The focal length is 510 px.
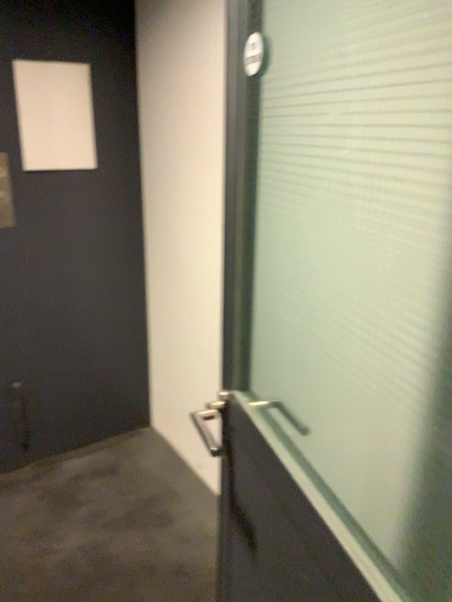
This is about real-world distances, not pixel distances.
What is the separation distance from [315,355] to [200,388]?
1604 millimetres

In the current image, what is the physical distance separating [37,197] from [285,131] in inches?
66.7

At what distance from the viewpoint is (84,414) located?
258 centimetres

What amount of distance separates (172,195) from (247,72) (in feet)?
4.43

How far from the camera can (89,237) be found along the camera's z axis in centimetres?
234

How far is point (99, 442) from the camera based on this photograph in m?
2.63

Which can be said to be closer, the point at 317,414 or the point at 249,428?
the point at 317,414

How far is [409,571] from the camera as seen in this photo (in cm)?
60

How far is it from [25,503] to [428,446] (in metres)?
2.13

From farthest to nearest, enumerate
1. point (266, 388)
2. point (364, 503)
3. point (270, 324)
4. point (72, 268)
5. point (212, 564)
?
1. point (72, 268)
2. point (212, 564)
3. point (266, 388)
4. point (270, 324)
5. point (364, 503)

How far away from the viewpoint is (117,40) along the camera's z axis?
83.8 inches

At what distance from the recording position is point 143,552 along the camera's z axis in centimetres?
196

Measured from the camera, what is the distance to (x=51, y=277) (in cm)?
229

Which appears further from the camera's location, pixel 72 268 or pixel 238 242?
pixel 72 268

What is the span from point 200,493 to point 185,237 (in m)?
1.13

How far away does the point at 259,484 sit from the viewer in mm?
939

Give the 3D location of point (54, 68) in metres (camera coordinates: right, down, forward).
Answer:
(-0.69, -0.92, 2.06)

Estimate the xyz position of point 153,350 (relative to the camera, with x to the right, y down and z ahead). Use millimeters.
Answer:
(-368, 286, 2594)

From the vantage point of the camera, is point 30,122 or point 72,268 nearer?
point 30,122

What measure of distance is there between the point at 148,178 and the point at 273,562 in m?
1.85

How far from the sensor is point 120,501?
7.30 feet

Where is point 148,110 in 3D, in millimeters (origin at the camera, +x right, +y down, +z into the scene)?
(-340, -815, 2250)

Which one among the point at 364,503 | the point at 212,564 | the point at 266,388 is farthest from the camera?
the point at 212,564
